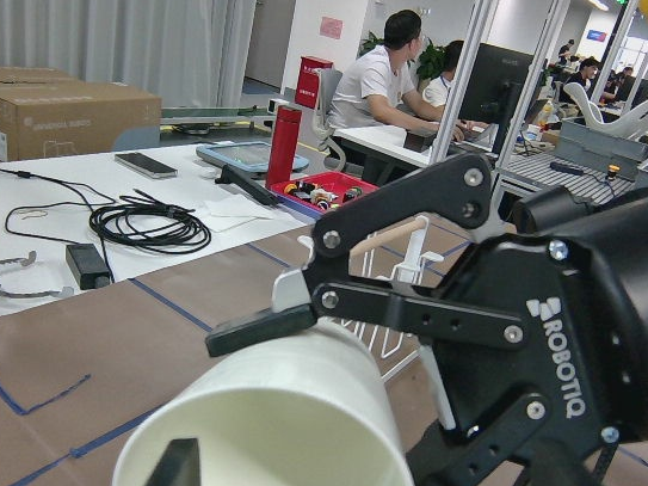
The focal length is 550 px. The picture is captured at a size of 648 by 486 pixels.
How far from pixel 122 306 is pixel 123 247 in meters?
0.328

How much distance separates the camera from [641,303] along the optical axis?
161 millimetres

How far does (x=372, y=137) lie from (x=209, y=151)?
3.053 feet

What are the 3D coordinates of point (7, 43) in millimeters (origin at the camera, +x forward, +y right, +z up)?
(3260, -1850, 1167)

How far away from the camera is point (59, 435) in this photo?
517mm

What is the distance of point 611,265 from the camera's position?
0.547 ft

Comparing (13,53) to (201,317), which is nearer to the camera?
(201,317)

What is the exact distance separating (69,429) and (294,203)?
2.905 ft

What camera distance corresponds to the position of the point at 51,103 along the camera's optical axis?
2.732m

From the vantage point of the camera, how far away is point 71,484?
1.554 ft

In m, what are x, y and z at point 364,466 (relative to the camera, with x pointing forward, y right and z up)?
(0.178, 0.013, -0.072)

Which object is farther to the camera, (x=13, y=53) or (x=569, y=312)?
(x=13, y=53)

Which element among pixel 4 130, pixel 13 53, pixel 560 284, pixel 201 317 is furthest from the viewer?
pixel 13 53

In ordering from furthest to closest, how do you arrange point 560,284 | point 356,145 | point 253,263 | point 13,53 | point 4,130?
point 13,53, point 4,130, point 356,145, point 253,263, point 560,284

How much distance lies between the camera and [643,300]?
0.530ft

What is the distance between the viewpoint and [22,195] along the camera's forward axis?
3.738ft

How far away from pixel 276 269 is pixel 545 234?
0.751 meters

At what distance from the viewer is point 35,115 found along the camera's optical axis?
267.3 cm

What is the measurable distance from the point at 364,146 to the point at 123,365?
5.772 ft

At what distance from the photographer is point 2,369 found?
0.578 metres

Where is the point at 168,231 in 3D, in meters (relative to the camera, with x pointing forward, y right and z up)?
(1.114, -0.311, 0.024)

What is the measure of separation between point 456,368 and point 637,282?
0.200ft
